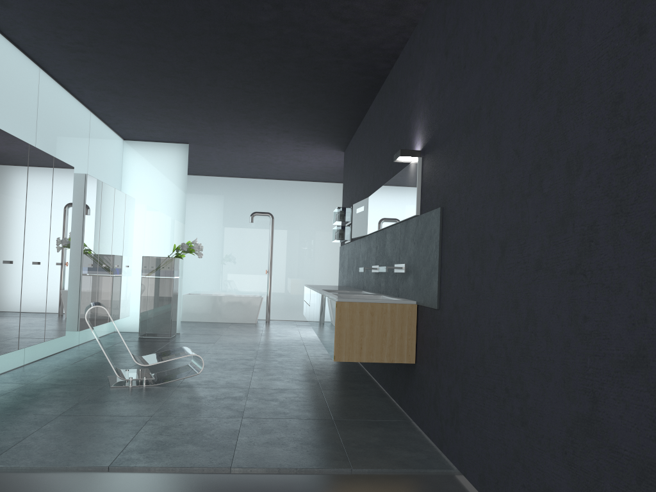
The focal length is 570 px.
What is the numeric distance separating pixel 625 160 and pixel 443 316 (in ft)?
7.73

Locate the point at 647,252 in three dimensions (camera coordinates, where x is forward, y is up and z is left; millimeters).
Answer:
(1979, 22, -1112)

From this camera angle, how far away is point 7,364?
6.67 meters

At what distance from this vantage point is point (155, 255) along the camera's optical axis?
11197 millimetres

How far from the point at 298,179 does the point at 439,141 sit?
35.1 ft

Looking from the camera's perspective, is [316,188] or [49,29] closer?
[49,29]

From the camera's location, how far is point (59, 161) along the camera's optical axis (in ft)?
22.9

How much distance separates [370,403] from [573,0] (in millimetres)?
4194

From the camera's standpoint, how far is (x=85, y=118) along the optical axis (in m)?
8.98

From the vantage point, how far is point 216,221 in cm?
1511

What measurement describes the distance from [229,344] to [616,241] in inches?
328

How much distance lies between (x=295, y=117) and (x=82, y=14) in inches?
156

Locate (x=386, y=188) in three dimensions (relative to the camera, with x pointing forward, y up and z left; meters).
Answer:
(6.64, 0.81, -0.69)

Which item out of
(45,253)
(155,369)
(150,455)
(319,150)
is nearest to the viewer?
(150,455)

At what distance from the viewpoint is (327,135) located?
33.5 feet

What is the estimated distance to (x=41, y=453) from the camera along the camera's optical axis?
3865 mm

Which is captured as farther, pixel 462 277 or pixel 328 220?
pixel 328 220

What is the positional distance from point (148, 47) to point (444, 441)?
5.25m

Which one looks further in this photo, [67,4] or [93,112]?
[93,112]

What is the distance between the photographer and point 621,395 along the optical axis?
209cm

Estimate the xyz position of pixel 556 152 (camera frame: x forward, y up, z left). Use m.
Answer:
(2.66, 0.50, -1.07)

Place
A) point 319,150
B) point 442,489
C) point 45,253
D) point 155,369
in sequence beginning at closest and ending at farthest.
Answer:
point 442,489, point 45,253, point 155,369, point 319,150

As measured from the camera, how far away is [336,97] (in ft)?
26.2
